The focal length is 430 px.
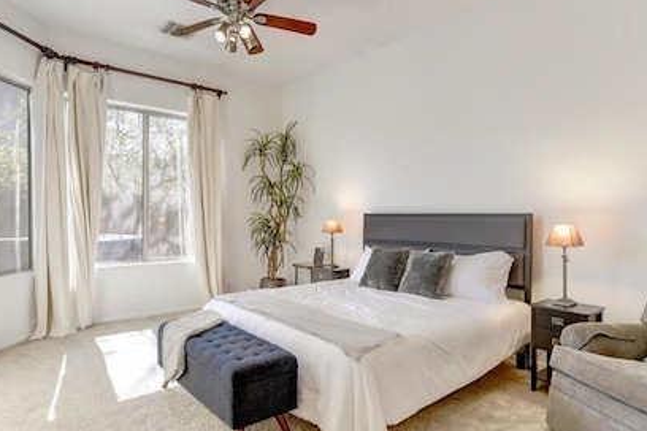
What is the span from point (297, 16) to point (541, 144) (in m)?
2.63

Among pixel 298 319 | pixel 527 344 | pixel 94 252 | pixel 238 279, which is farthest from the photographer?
pixel 238 279

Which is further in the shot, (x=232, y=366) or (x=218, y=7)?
(x=218, y=7)

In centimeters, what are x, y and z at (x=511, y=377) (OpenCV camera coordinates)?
(152, 131, 349)

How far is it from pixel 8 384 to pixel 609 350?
166 inches

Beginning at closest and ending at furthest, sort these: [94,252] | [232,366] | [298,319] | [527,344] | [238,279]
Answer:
[232,366], [298,319], [527,344], [94,252], [238,279]

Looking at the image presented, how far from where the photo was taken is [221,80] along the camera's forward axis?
6.02 metres

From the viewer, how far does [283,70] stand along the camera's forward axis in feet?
19.7

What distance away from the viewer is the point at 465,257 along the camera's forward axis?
3924 mm

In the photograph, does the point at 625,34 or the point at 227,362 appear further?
the point at 625,34

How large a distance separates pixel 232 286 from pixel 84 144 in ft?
8.79

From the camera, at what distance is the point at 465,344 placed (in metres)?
2.92

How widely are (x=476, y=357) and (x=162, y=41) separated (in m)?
4.71

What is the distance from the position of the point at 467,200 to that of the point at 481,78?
3.94ft

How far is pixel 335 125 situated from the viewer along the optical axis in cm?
580

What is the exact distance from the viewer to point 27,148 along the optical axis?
447 cm

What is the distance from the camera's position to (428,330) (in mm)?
2816

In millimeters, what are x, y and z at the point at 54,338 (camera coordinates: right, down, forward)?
(-2789, 1270, 4445)

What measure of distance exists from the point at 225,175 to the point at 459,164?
129 inches

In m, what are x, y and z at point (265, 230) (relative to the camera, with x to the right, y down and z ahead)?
(-0.82, 0.21, 6.09)

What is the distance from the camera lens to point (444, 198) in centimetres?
452

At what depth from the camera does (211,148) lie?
5.79 meters

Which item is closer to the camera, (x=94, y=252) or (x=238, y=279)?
(x=94, y=252)
